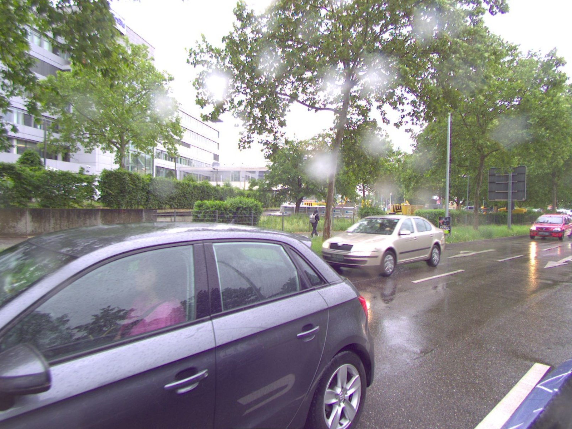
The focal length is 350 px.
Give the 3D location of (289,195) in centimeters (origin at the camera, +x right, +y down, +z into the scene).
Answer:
(28, -173, 3324)

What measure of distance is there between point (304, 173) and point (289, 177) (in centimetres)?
161

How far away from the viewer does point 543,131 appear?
1973 centimetres

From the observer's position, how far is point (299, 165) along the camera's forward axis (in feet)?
120

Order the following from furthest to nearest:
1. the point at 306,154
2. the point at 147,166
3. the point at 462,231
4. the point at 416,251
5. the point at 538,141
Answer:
the point at 147,166, the point at 306,154, the point at 538,141, the point at 462,231, the point at 416,251

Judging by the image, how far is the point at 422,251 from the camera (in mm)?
9923

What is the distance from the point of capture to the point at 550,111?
64.6ft

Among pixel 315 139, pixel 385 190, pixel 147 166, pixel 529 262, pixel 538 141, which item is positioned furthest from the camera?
pixel 147 166

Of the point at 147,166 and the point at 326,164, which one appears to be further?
the point at 147,166

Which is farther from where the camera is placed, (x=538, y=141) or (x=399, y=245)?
(x=538, y=141)

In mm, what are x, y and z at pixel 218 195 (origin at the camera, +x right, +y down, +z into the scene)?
(-5786, -1604, 30026)

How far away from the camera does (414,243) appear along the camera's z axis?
9498mm

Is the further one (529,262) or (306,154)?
(306,154)

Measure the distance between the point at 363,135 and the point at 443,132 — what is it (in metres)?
10.1

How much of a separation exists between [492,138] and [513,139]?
5.62 ft

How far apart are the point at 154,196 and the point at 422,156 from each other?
1873 cm

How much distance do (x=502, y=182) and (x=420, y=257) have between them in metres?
25.3

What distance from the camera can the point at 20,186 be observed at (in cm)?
1409

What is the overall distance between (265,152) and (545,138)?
17.1 metres

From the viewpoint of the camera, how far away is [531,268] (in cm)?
1016

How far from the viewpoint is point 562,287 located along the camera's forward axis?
766 cm

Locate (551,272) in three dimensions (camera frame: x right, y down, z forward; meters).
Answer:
(6.82, 1.43, 9.65)

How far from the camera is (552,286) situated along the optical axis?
7.69 meters
